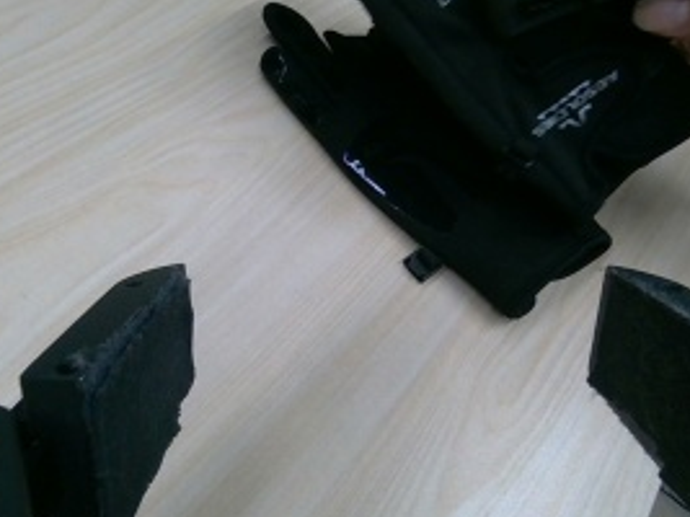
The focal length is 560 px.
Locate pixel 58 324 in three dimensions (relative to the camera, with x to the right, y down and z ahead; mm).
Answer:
(-108, 25, 209)

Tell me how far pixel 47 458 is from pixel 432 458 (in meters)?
0.169

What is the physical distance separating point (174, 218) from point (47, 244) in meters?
0.051

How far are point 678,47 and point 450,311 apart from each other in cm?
14.9

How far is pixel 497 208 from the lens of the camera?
26.8cm

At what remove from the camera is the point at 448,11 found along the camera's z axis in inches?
9.49

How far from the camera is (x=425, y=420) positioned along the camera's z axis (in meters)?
0.220

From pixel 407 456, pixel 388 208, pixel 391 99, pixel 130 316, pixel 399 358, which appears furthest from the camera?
pixel 391 99

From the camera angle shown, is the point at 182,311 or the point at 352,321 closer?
the point at 182,311

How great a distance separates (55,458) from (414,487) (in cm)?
16.2

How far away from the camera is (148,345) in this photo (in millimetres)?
80

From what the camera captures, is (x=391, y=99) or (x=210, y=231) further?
(x=391, y=99)

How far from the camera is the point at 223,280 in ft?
0.768

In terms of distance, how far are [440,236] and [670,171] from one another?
179 millimetres

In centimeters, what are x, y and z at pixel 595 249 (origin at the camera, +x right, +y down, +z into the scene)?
(12.1, -0.4, 27.1)

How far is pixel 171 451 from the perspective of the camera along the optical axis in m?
0.194

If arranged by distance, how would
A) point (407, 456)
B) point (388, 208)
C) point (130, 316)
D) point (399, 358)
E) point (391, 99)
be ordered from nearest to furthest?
point (130, 316), point (407, 456), point (399, 358), point (388, 208), point (391, 99)

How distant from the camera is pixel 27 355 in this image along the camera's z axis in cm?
20.1

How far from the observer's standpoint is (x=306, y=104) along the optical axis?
29.0 cm

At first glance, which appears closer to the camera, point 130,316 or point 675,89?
point 130,316

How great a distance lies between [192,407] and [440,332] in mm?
107

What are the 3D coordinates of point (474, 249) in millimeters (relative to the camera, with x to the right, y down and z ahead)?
(58, -4, 253)

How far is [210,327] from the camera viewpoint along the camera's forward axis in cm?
22.2
